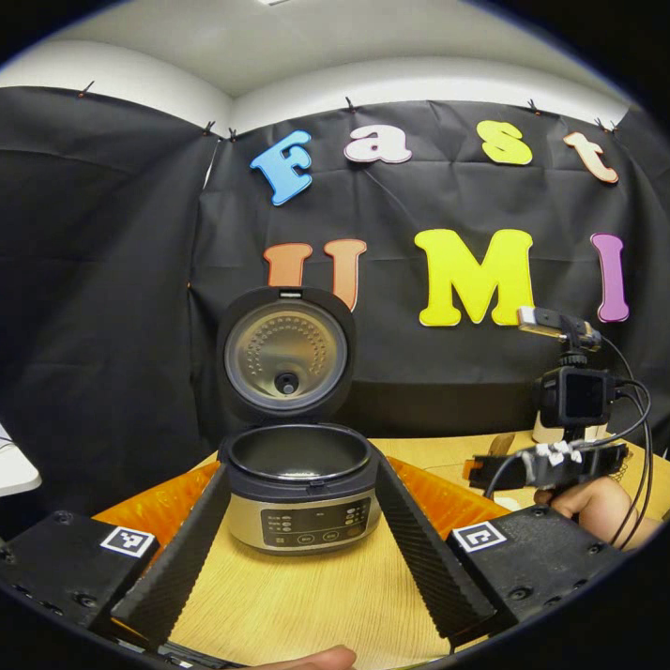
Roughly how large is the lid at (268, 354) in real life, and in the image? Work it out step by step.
True size ≈ 20.6 cm
Opposite edges: (219, 354), (353, 354)
Size in the image = 353 - 219 = 134 px
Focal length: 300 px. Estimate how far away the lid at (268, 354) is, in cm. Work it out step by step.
Distance = focal length × true size / size in the image = 300 × 20.6 / 134 = 46.1 cm
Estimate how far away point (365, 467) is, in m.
0.31
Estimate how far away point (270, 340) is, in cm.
44.7
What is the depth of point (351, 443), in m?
0.40
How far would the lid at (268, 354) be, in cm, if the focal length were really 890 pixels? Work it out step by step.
Distance = focal length × true size / size in the image = 890 × 20.6 / 134 = 136.8 cm
